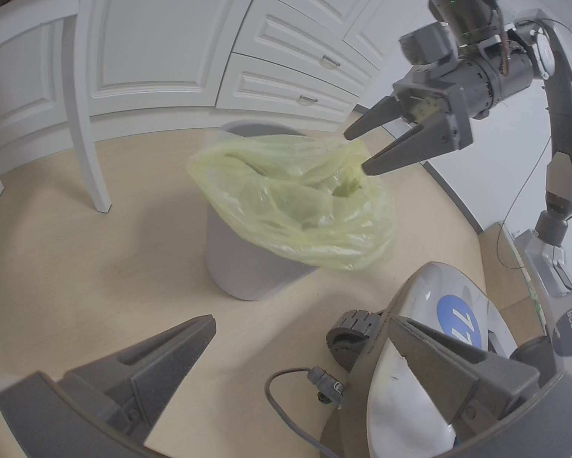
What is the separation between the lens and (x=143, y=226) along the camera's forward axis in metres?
0.336

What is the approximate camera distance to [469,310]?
18.9 centimetres

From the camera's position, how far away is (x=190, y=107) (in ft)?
1.605

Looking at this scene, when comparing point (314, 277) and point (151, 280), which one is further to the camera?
point (314, 277)

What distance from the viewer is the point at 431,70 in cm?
10.2

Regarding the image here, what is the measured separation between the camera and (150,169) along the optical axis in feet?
1.361

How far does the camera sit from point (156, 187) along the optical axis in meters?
0.396

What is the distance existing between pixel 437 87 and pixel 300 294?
15.78 inches

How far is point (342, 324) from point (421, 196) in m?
1.305

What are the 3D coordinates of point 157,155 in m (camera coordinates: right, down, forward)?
(-0.350, -0.196, 0.446)

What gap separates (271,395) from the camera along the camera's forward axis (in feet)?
0.851

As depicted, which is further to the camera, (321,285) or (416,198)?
(416,198)

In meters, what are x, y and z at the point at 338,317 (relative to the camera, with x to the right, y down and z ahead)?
(0.115, 0.201, 0.401)

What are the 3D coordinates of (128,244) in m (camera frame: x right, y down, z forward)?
(-0.297, 0.031, 0.305)

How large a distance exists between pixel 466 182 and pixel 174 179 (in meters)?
2.627

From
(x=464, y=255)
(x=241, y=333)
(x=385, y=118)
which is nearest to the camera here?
(x=385, y=118)

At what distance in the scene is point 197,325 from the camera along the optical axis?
8.1cm

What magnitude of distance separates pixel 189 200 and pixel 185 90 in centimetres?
32.5

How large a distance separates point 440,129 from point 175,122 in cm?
65.8

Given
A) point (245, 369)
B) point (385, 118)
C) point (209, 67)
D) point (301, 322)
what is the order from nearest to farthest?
point (385, 118) → point (245, 369) → point (301, 322) → point (209, 67)

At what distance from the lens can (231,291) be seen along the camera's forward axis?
31.2 cm

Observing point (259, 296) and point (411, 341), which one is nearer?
point (411, 341)

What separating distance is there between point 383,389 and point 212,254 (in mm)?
261
